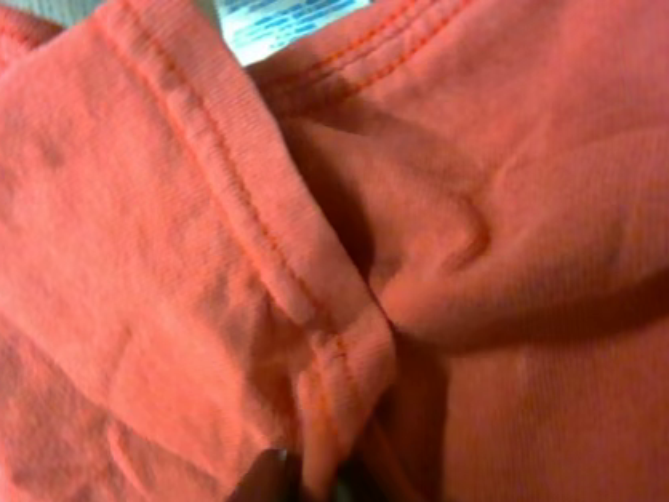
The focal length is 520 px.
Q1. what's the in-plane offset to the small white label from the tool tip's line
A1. Approximately 0.009 m to the left and 0.076 m up.

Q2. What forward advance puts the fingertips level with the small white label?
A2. Looks like 0.052 m.

